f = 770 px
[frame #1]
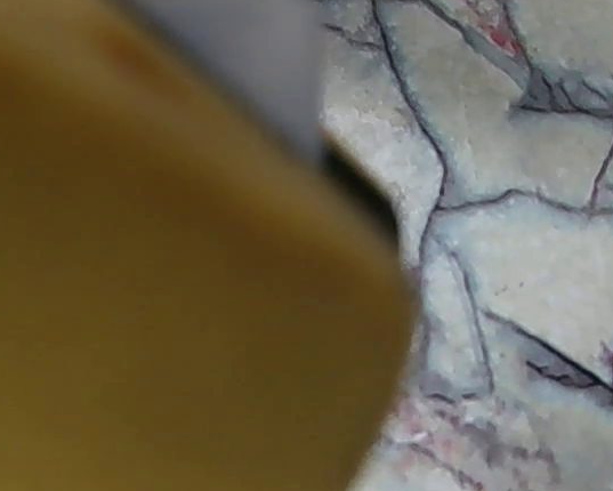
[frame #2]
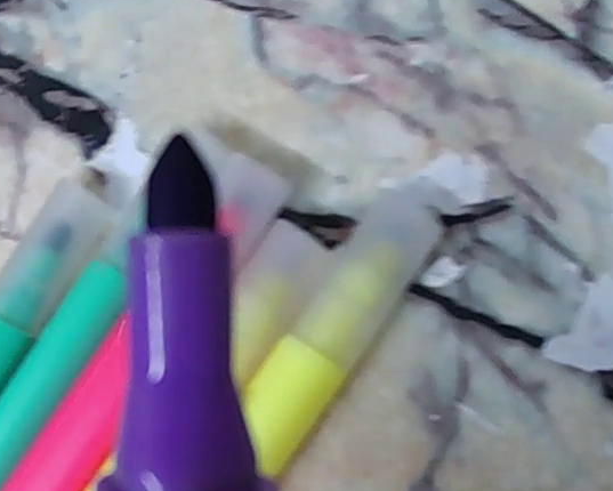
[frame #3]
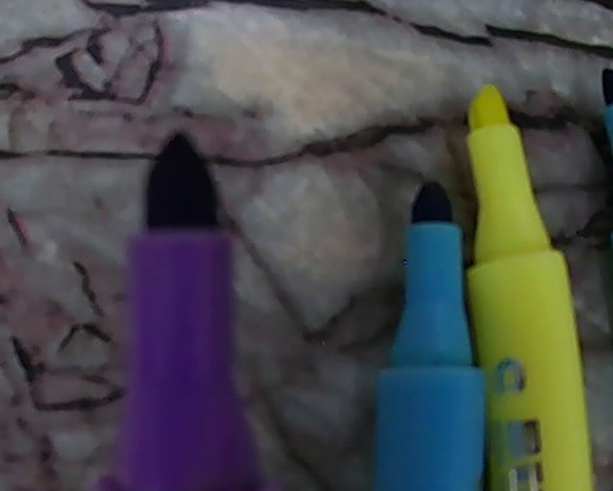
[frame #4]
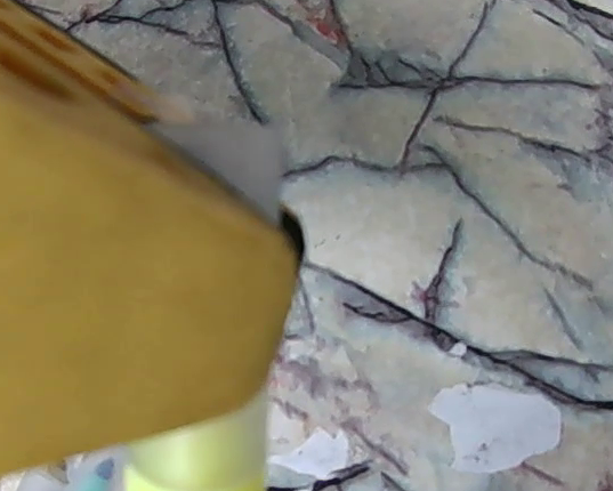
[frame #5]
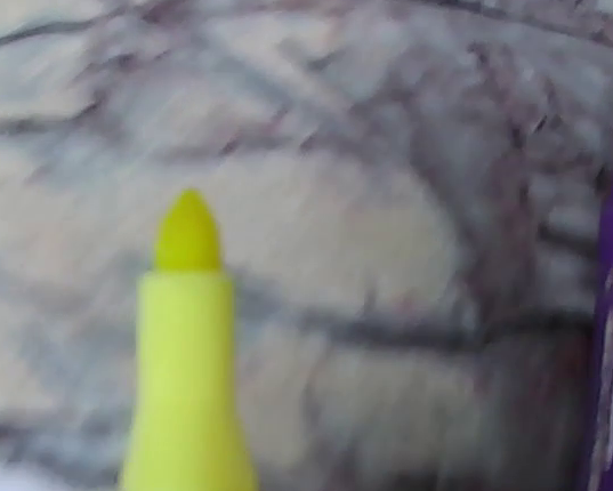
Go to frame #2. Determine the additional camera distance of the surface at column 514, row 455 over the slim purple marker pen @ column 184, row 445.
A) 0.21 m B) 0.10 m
B)
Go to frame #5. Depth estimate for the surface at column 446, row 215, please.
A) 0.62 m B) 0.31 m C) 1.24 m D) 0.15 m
D)
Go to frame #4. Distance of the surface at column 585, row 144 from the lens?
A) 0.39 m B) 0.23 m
B)
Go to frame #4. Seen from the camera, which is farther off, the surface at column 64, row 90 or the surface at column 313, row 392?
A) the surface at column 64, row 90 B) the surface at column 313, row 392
B)
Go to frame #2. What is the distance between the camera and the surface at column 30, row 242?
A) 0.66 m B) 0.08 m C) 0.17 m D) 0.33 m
C)
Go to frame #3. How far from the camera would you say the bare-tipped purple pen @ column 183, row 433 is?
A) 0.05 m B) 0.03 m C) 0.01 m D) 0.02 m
A)
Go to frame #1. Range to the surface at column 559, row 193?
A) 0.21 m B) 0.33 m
A)
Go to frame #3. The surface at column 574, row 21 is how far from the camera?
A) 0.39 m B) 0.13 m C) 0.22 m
B)
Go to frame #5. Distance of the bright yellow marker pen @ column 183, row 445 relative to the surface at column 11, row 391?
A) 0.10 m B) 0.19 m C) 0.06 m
A)
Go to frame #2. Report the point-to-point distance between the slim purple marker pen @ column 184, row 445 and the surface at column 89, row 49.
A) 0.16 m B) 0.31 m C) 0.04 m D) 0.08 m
A)
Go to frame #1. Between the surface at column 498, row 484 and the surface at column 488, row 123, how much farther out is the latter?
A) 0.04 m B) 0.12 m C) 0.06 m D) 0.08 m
A)
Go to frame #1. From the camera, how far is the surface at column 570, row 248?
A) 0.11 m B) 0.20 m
B)
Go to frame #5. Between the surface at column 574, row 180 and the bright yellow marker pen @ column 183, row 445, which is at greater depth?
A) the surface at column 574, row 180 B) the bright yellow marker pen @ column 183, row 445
A)
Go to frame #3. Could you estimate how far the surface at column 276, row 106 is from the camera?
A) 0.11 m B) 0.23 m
A)
